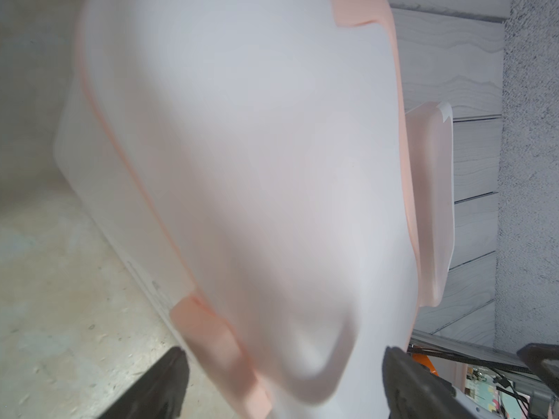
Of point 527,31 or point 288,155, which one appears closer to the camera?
point 288,155

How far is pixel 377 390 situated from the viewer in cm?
13.3

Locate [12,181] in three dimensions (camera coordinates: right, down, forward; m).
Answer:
(-0.145, -0.014, 0.127)

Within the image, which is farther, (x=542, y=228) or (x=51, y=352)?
(x=542, y=228)

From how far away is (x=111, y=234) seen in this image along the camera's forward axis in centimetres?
15.9

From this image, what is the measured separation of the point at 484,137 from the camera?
41.1 cm

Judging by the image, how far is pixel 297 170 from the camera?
2.97 inches

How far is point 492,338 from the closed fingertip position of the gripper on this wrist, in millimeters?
749

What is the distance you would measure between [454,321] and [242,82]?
74.2 cm

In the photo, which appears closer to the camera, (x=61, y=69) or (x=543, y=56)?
(x=61, y=69)

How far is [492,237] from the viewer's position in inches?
19.01

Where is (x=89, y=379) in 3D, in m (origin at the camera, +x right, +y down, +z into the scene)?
(-0.126, 0.105, 0.148)

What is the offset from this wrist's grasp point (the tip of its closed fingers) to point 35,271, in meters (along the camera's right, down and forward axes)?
(-0.140, -0.022, 0.039)

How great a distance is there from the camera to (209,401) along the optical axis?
0.21 m

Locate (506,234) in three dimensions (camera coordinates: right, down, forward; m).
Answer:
(0.453, 0.047, 0.467)

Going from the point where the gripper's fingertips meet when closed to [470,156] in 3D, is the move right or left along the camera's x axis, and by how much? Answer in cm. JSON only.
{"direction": "right", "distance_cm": 34.2}

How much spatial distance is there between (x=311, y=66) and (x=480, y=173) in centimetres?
50.8

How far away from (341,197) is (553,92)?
485 mm

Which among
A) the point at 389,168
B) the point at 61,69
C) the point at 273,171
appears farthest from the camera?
the point at 61,69

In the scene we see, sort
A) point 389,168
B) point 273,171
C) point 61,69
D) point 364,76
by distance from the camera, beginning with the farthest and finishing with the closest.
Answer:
point 61,69
point 389,168
point 364,76
point 273,171

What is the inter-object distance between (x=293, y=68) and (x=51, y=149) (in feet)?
0.51

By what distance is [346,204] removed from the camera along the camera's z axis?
0.10 meters

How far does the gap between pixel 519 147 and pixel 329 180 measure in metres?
0.50

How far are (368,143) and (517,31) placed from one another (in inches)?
17.73

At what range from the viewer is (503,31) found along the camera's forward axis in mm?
357

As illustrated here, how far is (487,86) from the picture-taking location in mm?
384

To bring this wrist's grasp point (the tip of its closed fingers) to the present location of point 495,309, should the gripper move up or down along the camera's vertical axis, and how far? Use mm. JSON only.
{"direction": "down", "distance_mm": 165}
